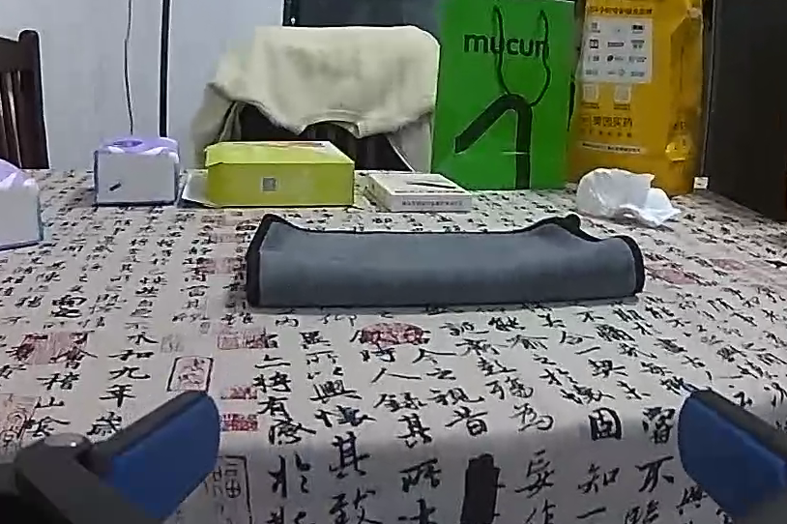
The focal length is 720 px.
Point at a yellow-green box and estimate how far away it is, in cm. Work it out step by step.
Location: (280, 173)
Endpoints: (205, 175), (353, 173)
Apparent size = √((353 - 205)² + (175 - 173)²) = 148 px
Actual size ≈ 17.1 cm
Distance from the camera = focal length · actual size / apparent size = 720 · 17.1 / 148 = 83.2 cm
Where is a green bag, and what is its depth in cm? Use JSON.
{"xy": [503, 101], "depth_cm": 98.9}
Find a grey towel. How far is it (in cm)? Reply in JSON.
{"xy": [440, 263], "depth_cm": 52.3}
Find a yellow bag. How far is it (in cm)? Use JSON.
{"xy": [638, 82], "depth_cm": 100.6}
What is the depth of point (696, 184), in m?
1.15
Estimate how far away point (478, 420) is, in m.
0.35
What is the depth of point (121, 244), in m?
0.62
